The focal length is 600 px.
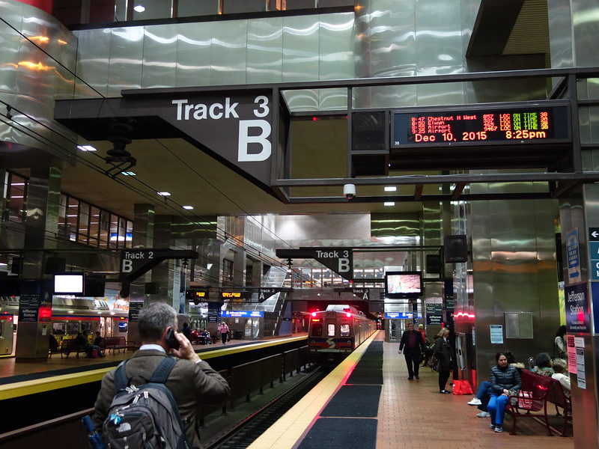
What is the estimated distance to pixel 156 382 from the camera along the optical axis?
2.81m

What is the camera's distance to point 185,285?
30.6 meters

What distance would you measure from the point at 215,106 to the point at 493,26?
22.6ft

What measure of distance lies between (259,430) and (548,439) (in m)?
7.16

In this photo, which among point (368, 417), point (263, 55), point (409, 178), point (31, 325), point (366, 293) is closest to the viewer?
point (409, 178)

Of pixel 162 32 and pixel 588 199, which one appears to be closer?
pixel 588 199

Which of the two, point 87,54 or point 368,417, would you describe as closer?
point 368,417

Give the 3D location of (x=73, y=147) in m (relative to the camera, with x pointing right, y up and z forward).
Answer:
(-6.01, 2.03, 15.79)

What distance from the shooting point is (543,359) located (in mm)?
10363

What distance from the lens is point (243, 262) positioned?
133 feet

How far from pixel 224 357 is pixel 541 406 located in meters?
11.0

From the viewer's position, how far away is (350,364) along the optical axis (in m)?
20.5

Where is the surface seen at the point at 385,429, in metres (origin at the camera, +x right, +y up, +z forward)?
(1.28, -3.04, 8.88)

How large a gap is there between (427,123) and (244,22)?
10710mm

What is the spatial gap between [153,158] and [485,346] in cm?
1077

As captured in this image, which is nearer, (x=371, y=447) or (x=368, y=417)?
(x=371, y=447)

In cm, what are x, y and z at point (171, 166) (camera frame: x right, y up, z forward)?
(-401, 181, 1863)

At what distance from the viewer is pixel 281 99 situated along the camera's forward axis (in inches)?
259

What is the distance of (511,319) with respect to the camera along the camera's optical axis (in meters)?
11.8

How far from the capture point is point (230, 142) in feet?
21.3

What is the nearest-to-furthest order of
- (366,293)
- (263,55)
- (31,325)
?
(263,55) → (31,325) → (366,293)

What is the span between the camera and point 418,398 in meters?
12.8

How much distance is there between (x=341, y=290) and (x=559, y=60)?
109 ft
